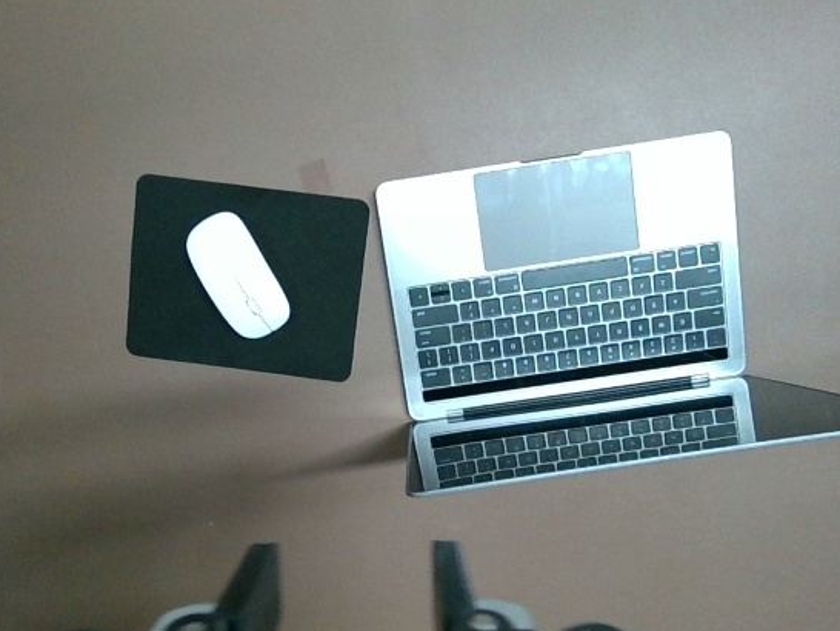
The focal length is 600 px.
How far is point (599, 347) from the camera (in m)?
0.526
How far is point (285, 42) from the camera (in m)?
0.501
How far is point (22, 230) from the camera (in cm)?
52.7
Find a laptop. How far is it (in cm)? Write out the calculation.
Position in the image: (566, 303)
Opposite edges: (397, 336), (740, 289)
Size in the image = √((740 - 397)² + (336 - 289)²) = 346 px
Physical size ≈ 30.3 cm
Distance from the camera = focal length × physical size / size in the image = 600 × 30.3 / 346 = 52.5 cm
